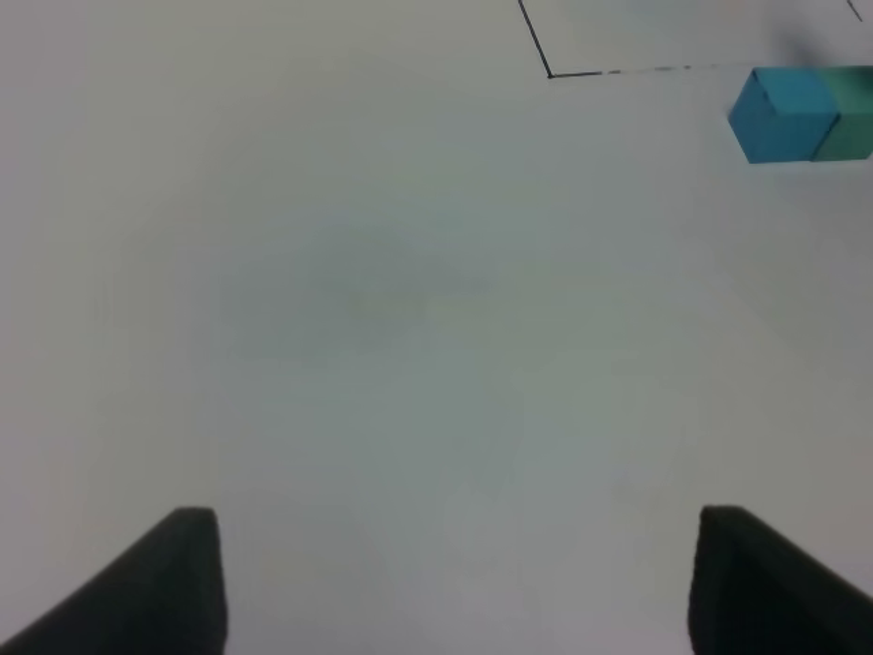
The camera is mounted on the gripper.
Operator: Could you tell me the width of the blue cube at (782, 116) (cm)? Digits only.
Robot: 6.2
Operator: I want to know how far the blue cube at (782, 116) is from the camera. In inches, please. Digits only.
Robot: 17.3
